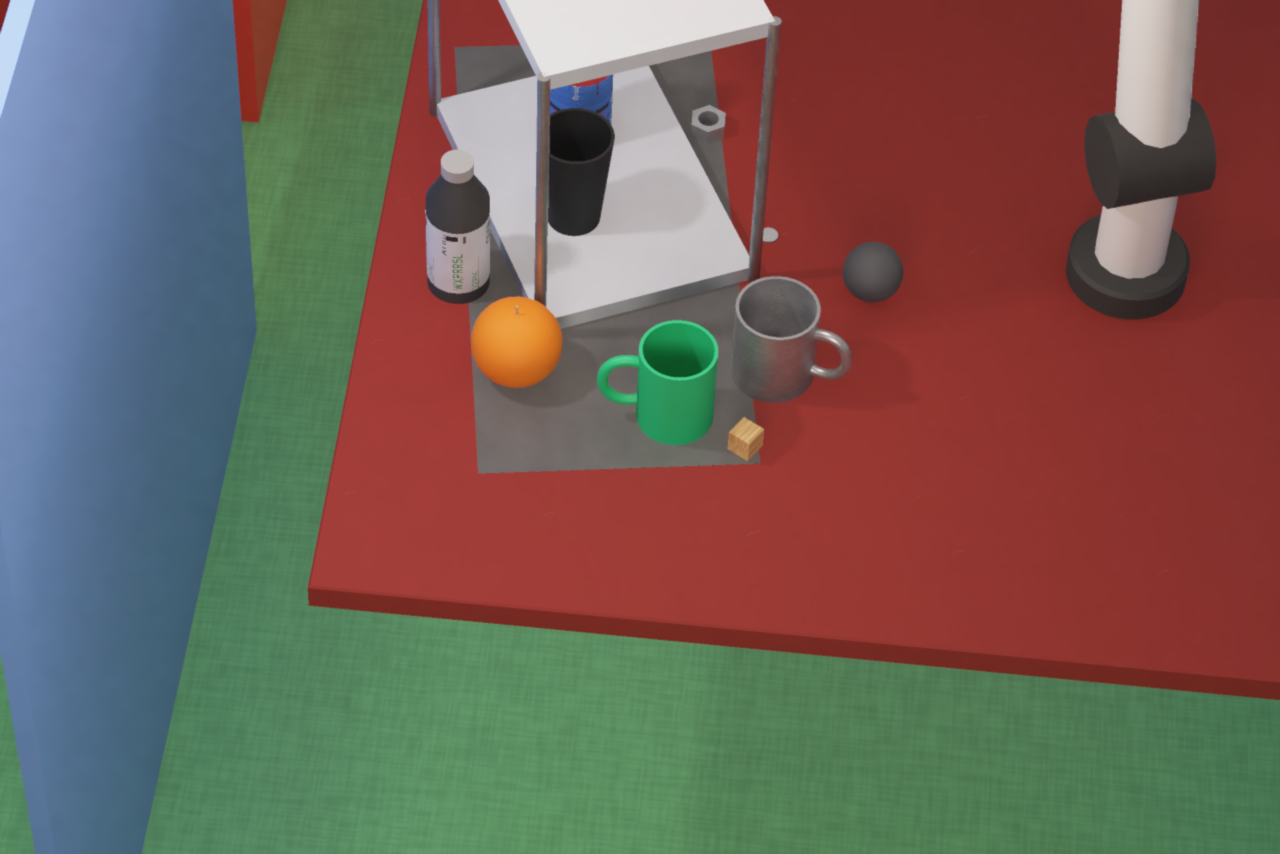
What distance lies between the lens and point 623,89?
11.738 feet

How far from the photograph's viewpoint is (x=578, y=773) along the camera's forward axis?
4151 mm

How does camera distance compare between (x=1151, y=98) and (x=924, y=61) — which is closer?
(x=1151, y=98)

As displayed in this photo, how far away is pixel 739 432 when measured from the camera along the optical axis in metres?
3.29

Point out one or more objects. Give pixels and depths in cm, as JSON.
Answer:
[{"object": "block", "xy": [745, 438], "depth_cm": 328.6}, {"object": "nut", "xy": [710, 118], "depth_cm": 357.0}]

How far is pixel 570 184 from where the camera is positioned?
338.5cm

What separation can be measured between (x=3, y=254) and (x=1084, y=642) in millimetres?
986

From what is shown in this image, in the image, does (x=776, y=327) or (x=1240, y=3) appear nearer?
(x=776, y=327)

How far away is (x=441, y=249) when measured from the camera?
3362mm

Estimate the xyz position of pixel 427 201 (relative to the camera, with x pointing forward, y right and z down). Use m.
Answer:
(3.341, -0.194, -0.206)

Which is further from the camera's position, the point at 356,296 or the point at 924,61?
the point at 356,296

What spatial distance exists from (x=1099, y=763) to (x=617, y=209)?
1.07 meters

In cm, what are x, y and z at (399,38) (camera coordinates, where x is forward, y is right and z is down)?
(490.3, -32.2, -52.1)

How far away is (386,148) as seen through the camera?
15.654 feet

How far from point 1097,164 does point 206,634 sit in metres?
1.39

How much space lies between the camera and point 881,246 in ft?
11.17

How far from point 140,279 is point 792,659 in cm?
97.2

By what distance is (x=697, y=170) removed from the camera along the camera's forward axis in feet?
11.52
